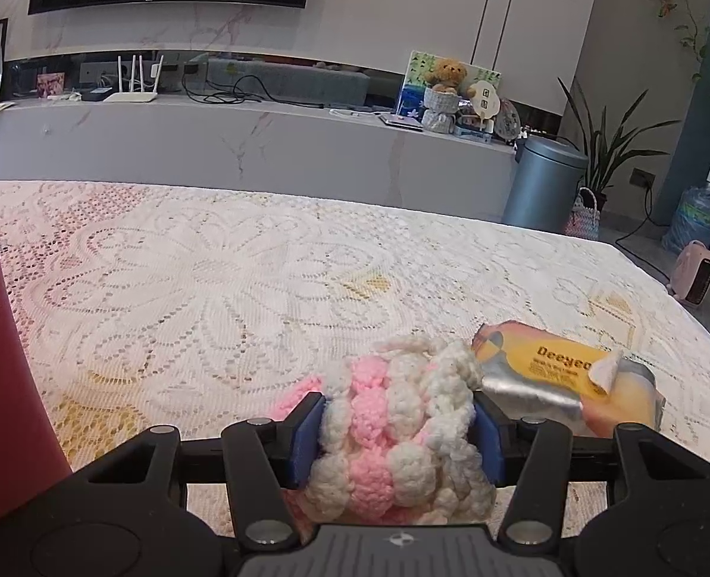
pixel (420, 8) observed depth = 1.46 metres.
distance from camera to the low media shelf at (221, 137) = 1.44 metres.
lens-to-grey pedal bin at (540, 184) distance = 1.43 metres.
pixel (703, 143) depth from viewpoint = 1.76 metres.
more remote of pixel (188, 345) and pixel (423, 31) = Pixel (423, 31).
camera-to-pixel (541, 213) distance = 1.47 metres.
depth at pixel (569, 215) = 1.49 metres.
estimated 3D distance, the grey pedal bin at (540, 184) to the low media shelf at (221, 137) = 1.12 metres.
